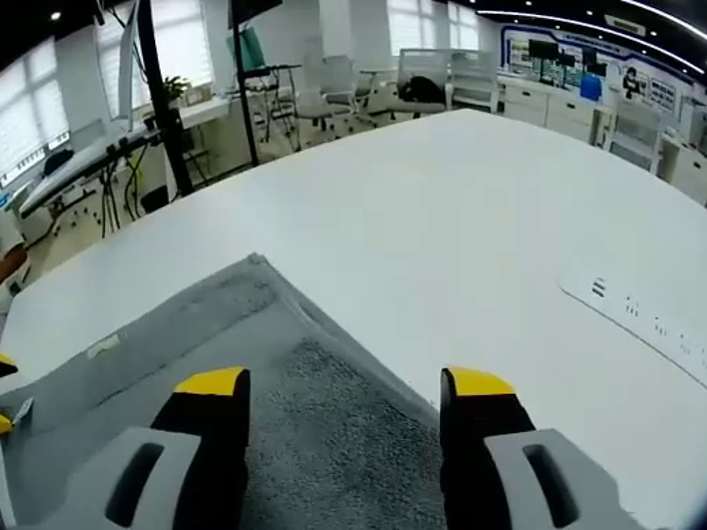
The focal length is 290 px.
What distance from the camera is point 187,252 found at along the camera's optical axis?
0.904 ft

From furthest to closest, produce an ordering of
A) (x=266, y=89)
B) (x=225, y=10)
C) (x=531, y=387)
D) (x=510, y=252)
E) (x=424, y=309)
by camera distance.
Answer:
(x=225, y=10), (x=266, y=89), (x=510, y=252), (x=424, y=309), (x=531, y=387)

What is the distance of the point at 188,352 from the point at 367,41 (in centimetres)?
443.0

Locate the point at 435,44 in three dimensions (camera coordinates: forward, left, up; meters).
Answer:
(4.153, -1.649, 4.150)

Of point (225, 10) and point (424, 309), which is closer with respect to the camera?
point (424, 309)

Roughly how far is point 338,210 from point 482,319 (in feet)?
0.636

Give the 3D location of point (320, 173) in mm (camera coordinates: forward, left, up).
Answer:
(400, 47, 132)

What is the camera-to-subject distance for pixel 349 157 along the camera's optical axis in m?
0.447

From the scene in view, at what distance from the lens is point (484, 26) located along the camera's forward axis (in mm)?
4052

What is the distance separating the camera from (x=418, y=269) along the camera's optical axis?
0.773ft

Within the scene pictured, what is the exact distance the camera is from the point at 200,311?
21.1cm

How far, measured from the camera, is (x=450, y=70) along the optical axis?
2.028m

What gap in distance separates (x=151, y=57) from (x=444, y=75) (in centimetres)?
239.7

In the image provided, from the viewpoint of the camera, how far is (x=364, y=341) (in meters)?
0.186

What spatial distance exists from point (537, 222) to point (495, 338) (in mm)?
175

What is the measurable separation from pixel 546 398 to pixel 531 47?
6.071 metres

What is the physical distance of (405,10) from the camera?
3.488 meters

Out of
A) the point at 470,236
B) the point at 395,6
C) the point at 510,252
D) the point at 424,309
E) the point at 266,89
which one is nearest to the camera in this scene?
the point at 424,309

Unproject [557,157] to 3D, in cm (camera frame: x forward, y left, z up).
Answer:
(43.1, -40.5, 19.9)

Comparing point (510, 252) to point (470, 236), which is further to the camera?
point (470, 236)

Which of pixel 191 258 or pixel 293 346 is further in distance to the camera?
pixel 191 258

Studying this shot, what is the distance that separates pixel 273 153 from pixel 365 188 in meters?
2.563

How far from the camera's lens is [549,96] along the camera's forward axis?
1.593 m
